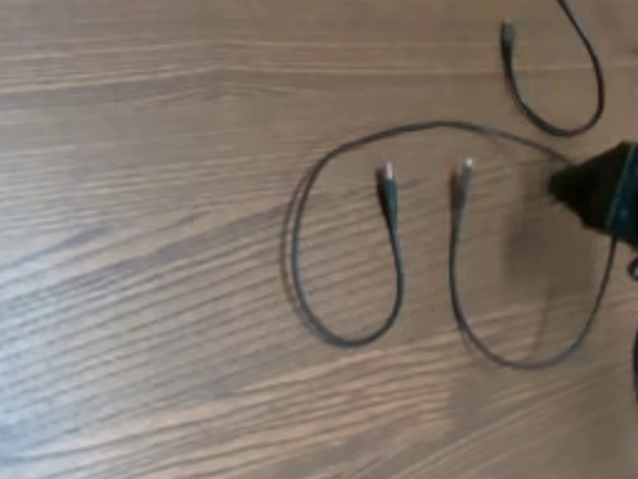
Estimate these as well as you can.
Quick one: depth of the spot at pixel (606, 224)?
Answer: 57.7 cm
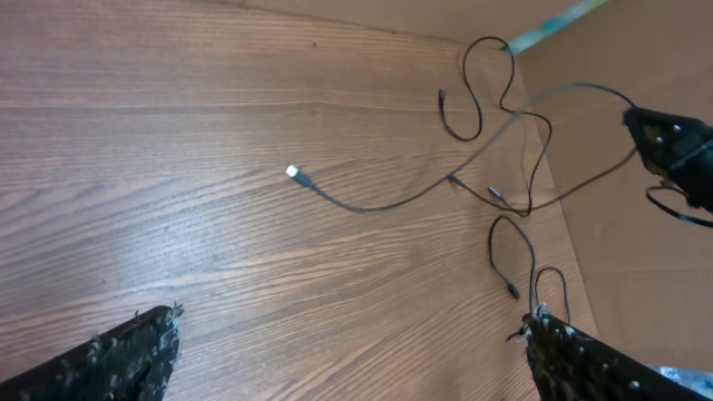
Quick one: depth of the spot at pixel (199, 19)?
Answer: 50.8 cm
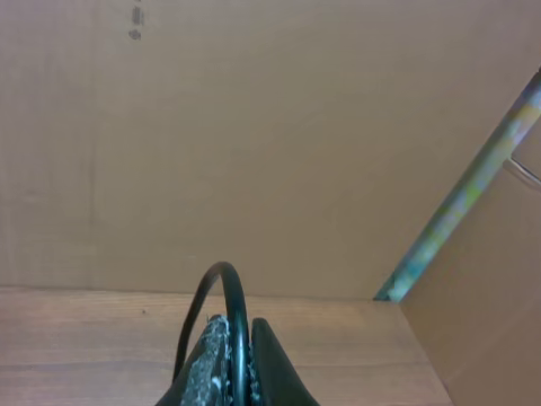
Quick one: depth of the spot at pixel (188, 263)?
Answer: 74.8 cm
